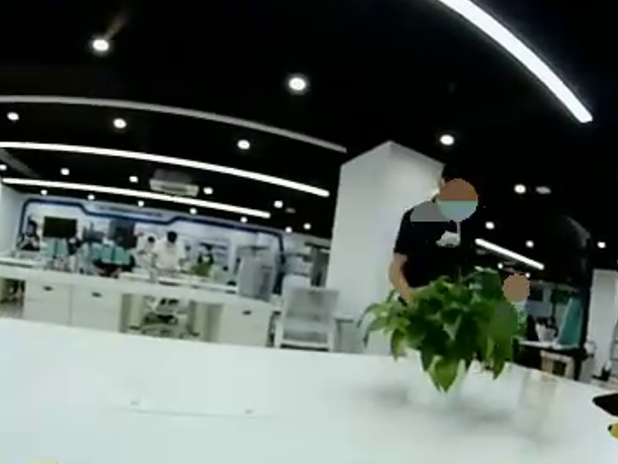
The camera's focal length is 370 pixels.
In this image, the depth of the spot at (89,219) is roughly 16.2 ft.
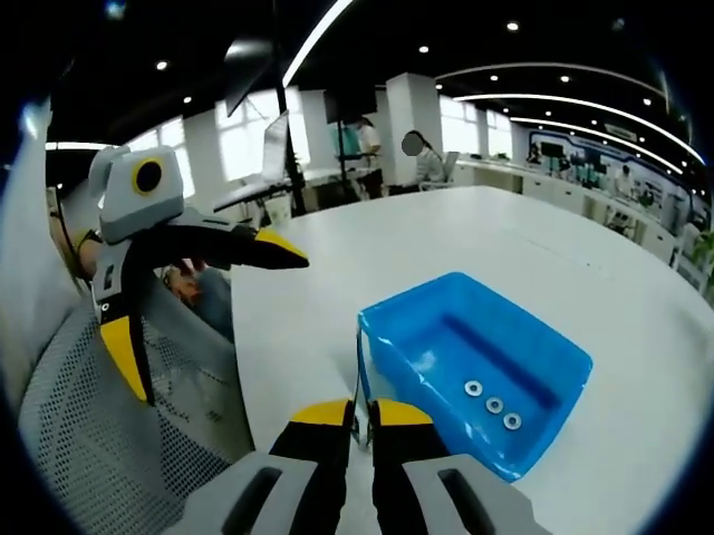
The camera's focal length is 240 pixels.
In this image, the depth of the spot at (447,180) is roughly 6.5 ft.
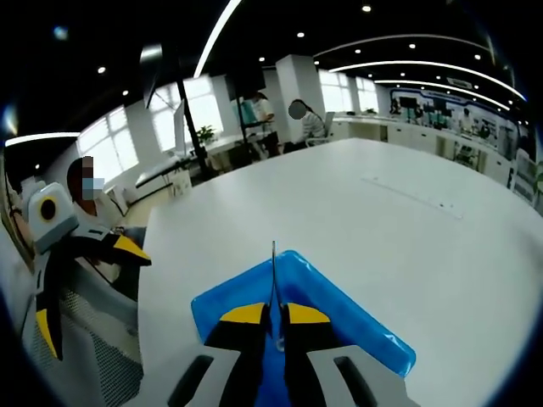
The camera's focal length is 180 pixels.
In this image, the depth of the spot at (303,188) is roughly 1.4 ft.
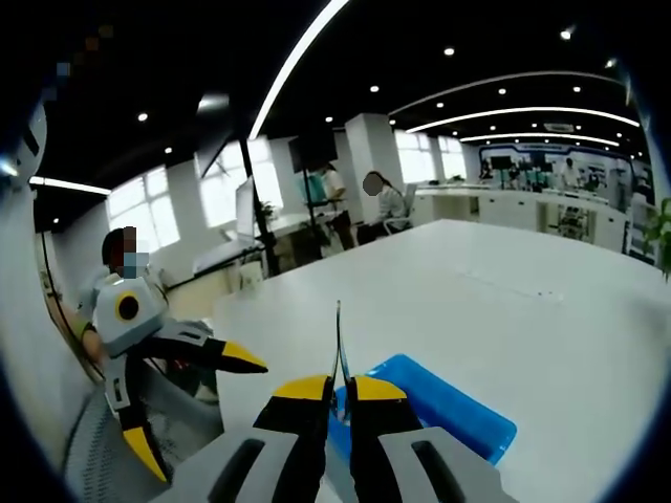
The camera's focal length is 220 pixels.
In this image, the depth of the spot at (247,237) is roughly 2.5 ft.
